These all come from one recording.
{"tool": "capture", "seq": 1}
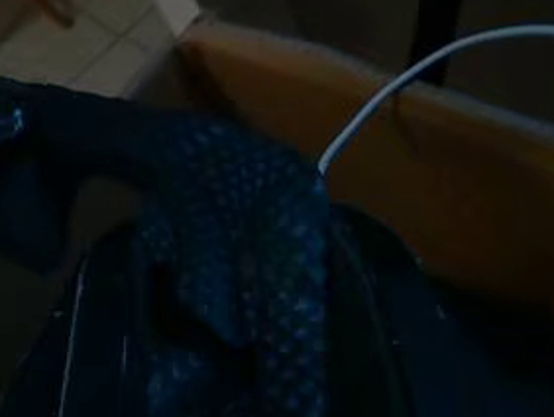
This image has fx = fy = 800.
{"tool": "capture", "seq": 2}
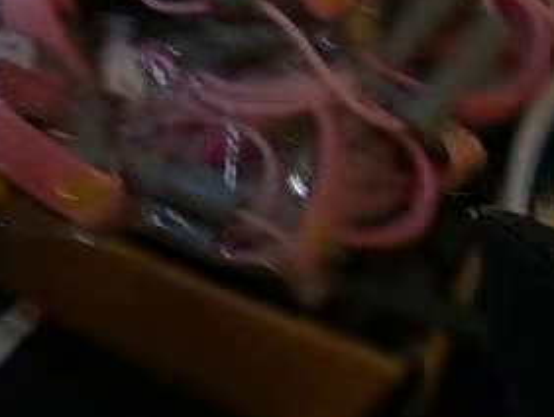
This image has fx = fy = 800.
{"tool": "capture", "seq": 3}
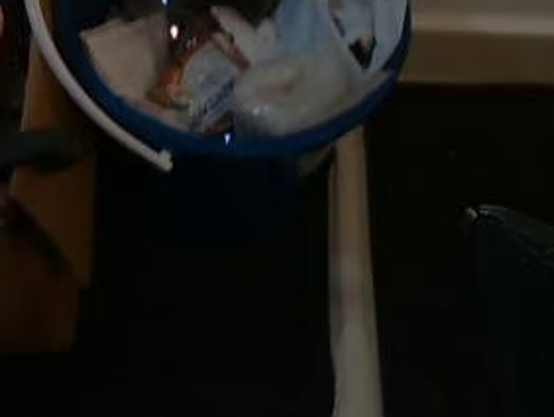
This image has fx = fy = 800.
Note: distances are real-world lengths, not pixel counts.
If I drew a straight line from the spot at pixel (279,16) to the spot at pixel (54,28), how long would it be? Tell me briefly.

19.5 centimetres or so.

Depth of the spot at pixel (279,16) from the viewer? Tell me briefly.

Approximately 69.0 centimetres.

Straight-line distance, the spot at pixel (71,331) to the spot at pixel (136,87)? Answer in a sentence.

They're about 26.5 centimetres apart.

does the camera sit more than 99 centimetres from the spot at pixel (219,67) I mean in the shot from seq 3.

no

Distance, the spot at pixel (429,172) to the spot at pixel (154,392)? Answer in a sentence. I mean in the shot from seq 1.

I'd say 32.1 centimetres.

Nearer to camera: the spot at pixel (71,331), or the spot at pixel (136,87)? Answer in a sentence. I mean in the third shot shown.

The spot at pixel (136,87) is closer to the camera.

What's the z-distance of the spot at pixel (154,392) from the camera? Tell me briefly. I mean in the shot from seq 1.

Roughly 8.1 centimetres from the viewpoint.

